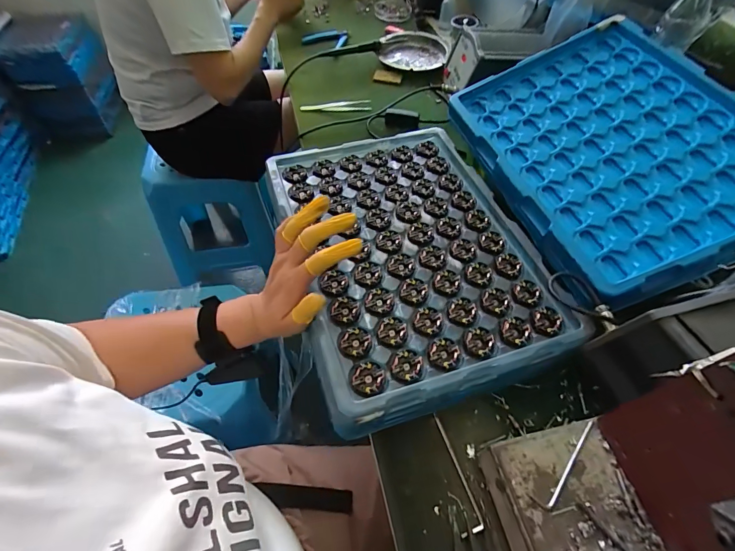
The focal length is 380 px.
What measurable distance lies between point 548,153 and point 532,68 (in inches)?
6.37

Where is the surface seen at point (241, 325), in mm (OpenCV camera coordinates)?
(-137, 54, 407)

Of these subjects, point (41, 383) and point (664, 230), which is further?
point (664, 230)

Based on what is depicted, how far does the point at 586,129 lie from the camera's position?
48.5 centimetres

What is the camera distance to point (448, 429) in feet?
1.206

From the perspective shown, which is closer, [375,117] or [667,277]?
[667,277]

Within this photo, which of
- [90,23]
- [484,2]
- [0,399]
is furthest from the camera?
[90,23]

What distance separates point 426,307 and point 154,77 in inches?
31.45

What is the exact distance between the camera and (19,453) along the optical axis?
0.625 feet

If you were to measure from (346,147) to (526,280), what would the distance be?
0.306m

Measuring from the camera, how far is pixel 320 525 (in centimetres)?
45.8

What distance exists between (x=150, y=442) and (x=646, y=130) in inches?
24.00

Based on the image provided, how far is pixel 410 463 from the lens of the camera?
35.0cm

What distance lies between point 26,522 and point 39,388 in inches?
3.28

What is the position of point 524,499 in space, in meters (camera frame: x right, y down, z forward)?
(0.122, 0.175, 0.292)

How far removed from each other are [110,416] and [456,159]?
0.486 meters

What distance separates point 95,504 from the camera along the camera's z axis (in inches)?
8.04

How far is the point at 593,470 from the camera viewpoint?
0.307 meters

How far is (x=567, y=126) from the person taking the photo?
493 millimetres

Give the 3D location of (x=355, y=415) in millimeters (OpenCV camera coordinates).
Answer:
(-10, 119, 319)

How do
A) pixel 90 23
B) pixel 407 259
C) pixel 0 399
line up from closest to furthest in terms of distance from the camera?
pixel 0 399
pixel 407 259
pixel 90 23

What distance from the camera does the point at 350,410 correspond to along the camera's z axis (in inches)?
12.56

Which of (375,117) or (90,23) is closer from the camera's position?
(375,117)
